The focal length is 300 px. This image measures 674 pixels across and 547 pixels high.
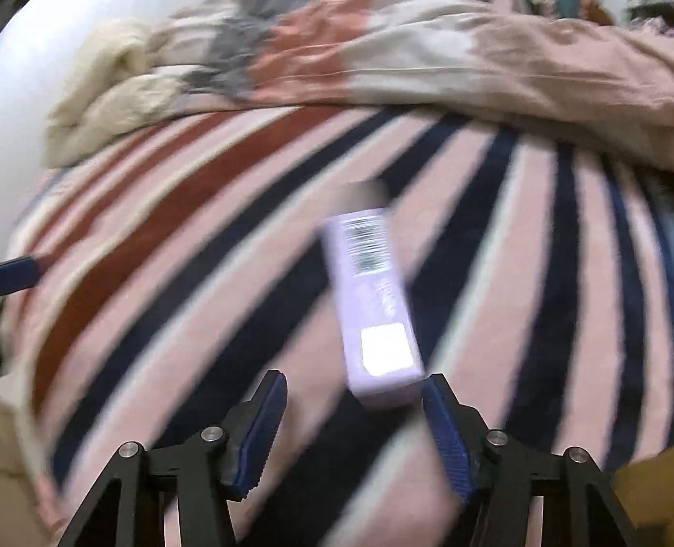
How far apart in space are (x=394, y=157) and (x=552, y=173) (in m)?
0.162

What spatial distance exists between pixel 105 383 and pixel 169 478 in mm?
130

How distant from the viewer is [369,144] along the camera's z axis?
0.268 m

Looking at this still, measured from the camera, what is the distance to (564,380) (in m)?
0.112

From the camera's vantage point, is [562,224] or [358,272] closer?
[358,272]

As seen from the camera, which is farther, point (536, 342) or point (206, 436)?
point (536, 342)

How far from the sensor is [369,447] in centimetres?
11.1

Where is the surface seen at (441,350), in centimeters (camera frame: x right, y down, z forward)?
(5.1, 3.7, 13.4)

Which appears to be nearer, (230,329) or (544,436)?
(544,436)

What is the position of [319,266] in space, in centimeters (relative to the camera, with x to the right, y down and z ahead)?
(-1.0, -0.4, 17.5)

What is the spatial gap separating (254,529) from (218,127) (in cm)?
42.8

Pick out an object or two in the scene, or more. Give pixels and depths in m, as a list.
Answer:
- carton [371, 306]: 0.119 m

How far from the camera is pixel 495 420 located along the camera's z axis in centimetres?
10.8

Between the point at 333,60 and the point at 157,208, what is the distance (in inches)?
10.99

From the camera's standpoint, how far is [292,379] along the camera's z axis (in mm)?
135

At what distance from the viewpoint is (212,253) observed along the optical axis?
19.4cm

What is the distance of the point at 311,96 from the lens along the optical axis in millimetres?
353

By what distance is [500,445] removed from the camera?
2.52 inches
